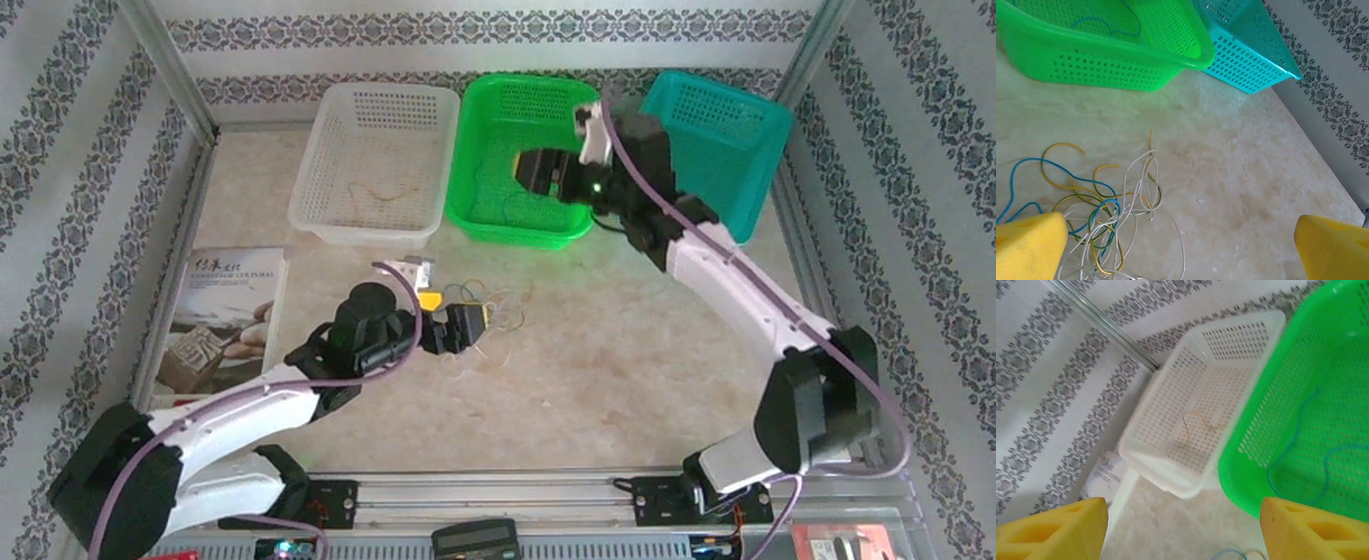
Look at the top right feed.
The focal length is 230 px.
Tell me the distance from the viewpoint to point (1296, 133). Approx. 566 millimetres
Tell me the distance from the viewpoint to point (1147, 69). Approx. 273 millimetres
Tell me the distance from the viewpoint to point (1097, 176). Approx. 235 millimetres
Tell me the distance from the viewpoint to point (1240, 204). Approx. 327 millimetres
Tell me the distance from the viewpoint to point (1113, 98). Approx. 301 millimetres
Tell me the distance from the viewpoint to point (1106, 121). Approx. 276 millimetres
